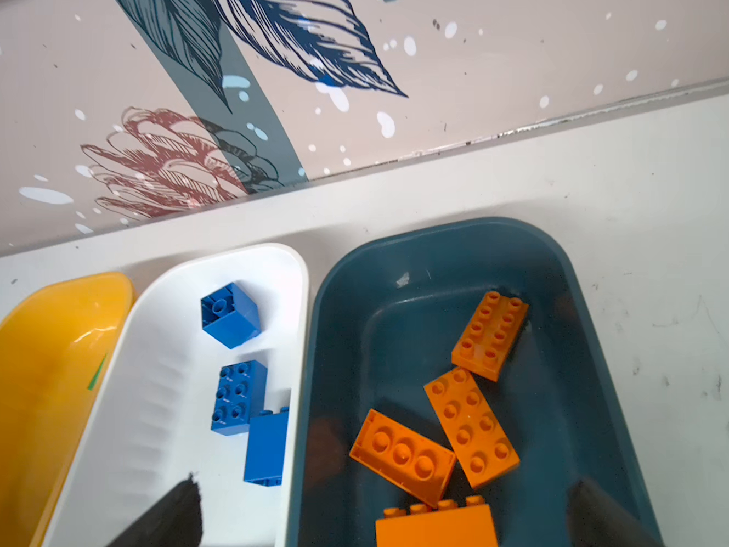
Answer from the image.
What's the distance to the spot at pixel x=683, y=96 from the camera position, in cm?
Depth: 33 cm.
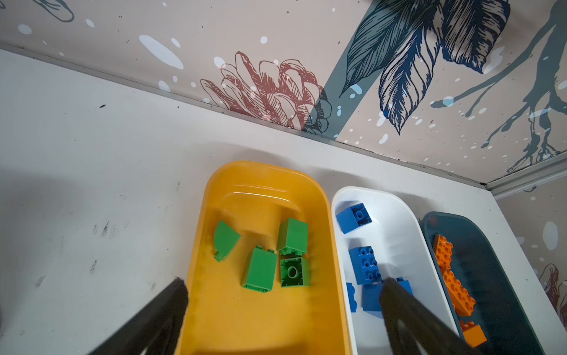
What's the distance to the spot at pixel x=366, y=179 from the camera position, in cm?
Depth: 42 cm.
